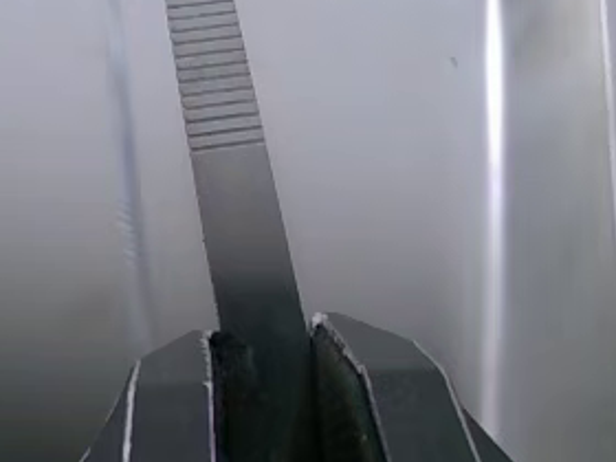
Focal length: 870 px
**Say the depth of point 306,350. Tell me briefly.**
Depth: 0.097 metres.

**distance from camera to point 555,221? Tell me briefly.**
Close to 0.134 metres.

**depth of the slim flat-handled instrument at pixel 218,106
Tell me briefly.**
0.114 metres, roughly.

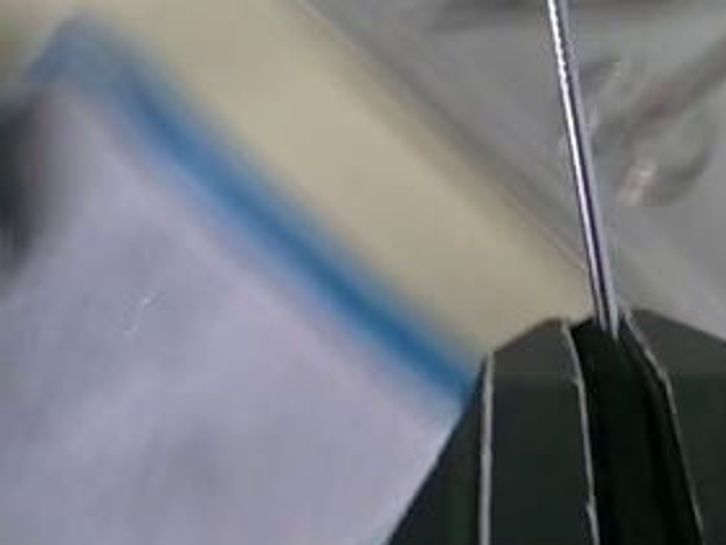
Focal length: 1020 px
**Say the depth of point 714,184. Tell me briefly.**
Depth: 0.249 metres.

**distance from camera to point 34,189? Tell me briefly.**
Close to 0.272 metres.

**depth of point 169,525
Tell me briefly.**
0.214 metres, roughly.

